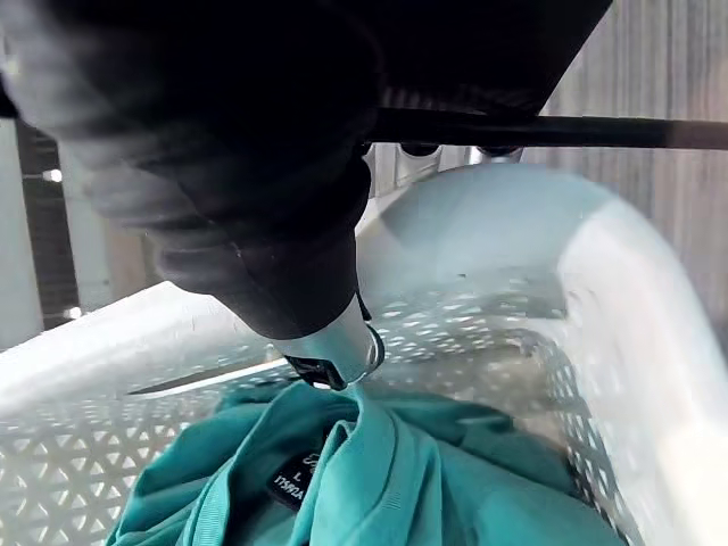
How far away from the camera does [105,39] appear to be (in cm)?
3.5

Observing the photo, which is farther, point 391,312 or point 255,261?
point 391,312

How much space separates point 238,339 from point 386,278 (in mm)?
46

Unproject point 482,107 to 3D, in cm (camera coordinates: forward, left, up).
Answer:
(8.4, -3.1, 4.4)

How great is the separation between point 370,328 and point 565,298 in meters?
0.053

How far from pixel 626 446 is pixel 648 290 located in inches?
1.79

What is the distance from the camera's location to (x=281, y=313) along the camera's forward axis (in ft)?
0.208

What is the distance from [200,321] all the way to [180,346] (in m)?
0.010

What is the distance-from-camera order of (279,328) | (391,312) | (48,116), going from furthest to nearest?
(391,312) > (279,328) > (48,116)

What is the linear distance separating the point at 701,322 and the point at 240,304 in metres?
0.095

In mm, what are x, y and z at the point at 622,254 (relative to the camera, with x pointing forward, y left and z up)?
(79, -62, 7)

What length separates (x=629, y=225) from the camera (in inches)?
3.24

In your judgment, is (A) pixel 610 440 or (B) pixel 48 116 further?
(A) pixel 610 440

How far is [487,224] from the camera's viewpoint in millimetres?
81

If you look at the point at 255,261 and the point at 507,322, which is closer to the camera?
the point at 255,261

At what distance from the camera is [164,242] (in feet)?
0.174

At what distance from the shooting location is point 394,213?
0.083 metres

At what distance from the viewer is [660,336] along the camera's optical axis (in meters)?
0.074

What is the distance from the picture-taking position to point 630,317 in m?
0.077

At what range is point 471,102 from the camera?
3.24 inches

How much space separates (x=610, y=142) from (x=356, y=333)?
9.7cm

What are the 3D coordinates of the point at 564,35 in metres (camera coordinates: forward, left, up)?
(0.063, -0.039, 0.047)

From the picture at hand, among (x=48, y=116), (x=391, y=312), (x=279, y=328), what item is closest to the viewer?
(x=48, y=116)
